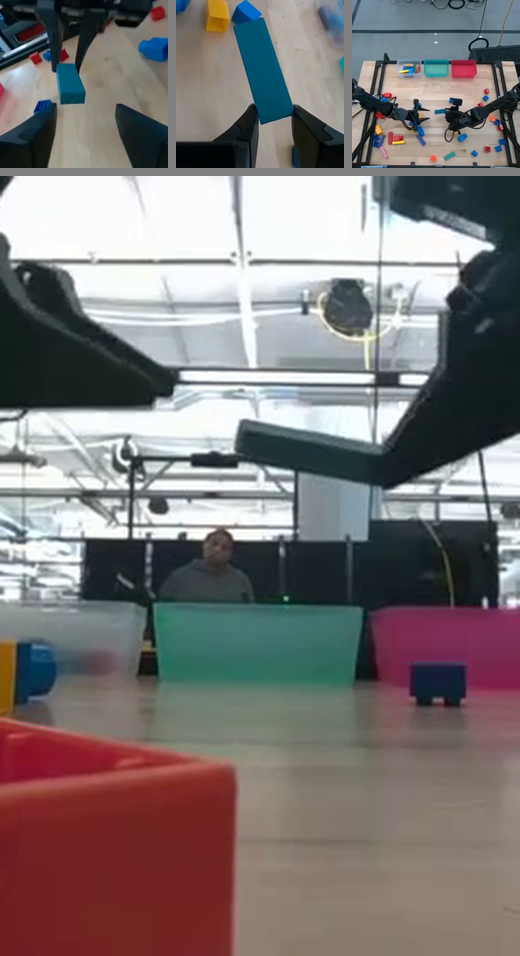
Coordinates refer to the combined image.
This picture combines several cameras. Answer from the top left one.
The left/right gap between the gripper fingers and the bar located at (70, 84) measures 1.4 centimetres left.
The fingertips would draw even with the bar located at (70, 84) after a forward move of 4.6 centimetres.
